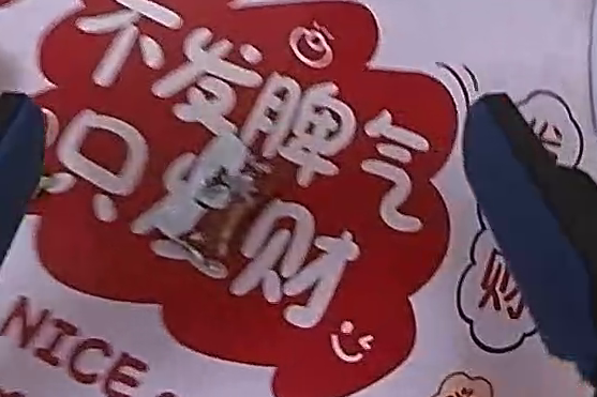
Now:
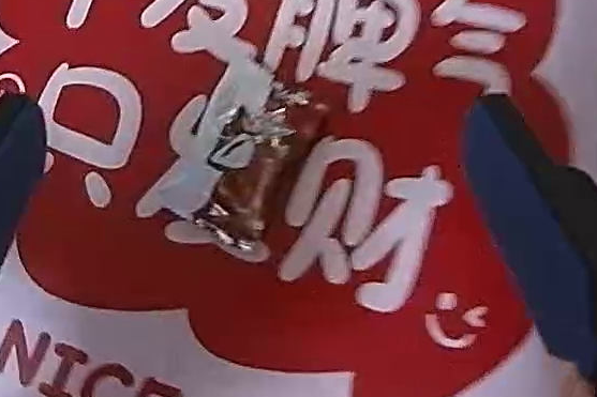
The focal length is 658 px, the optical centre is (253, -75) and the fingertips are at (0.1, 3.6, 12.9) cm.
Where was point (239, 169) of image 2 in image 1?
[217, 209]
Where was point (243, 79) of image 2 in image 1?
[227, 147]
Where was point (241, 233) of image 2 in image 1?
[211, 255]
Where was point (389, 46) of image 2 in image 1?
[331, 144]
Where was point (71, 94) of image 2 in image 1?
[92, 134]
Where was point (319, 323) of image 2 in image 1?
[256, 329]
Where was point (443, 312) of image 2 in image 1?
[343, 335]
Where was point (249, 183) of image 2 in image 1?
[221, 220]
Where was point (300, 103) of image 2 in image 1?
[264, 171]
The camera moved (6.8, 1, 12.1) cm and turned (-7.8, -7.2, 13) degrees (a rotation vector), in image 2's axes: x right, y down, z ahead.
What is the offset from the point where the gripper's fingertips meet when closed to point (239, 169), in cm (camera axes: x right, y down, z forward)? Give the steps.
Match in image 1: (217, 209)
Lens distortion: significant, but it mostly cancels in the depth
With the camera's turn undone = (217, 209) rotated by (7.8, 7.2, -13) degrees = (351, 102)
Shift in x = 351 − 239 = 112 px
Pixels from centre = 351 − 253 = 98 px
Depth = (focal length × move right − pixels from centre × move ahead) / shift = (658 × 6.8 − 98 × 12.1) / 112 = (4474.4 − 1185.8) / 112 = 3288.6 / 112 = 29.4 cm
Right of the camera ≈ -0.7 cm
Down from the camera ≈ 11.5 cm
From the fingertips = (right, down, depth) − fingertips = (-0.7, 11.5, 29.4) − (0.1, 3.6, 12.9) = (-0.8, 7.9, 16.5) cm
Between the fingers? no
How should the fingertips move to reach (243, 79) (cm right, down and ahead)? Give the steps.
Match in image 1: (227, 147)
Lens distortion: small
With the camera's turn undone = (227, 147) rotated by (7.8, 7.2, -13) degrees = (348, 44)
Shift in x = 348 − 243 = 105 px
Pixels from centre = 348 − 253 = 95 px
Depth = (focal length × move right − pixels from centre × move ahead) / shift = (658 × 6.8 − 95 × 12.1) / 105 = (4474.4 − 1149.5) / 105 = 3324.9 / 105 = 31.7 cm
Right of the camera ≈ -0.5 cm
Down from the camera ≈ 7.6 cm
From the fingertips = (right, down, depth) − fingertips = (-0.5, 7.6, 31.7) − (0.1, 3.6, 12.9) = (-0.6, 4.0, 18.8) cm
Between the fingers? no
